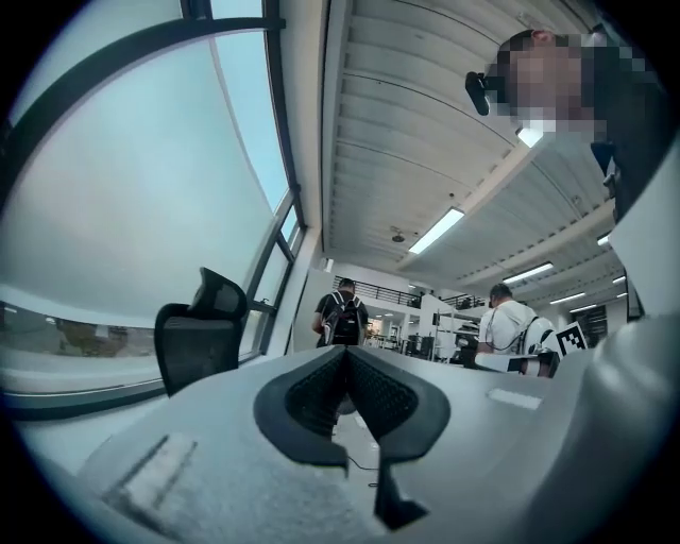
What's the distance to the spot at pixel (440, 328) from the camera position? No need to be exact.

384 centimetres

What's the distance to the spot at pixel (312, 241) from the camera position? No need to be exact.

279 centimetres

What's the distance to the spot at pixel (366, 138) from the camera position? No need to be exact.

143 centimetres

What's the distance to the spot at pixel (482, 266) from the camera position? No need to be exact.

306 centimetres

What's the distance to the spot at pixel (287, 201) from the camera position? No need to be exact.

181 centimetres

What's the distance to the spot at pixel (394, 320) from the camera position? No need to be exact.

485 centimetres

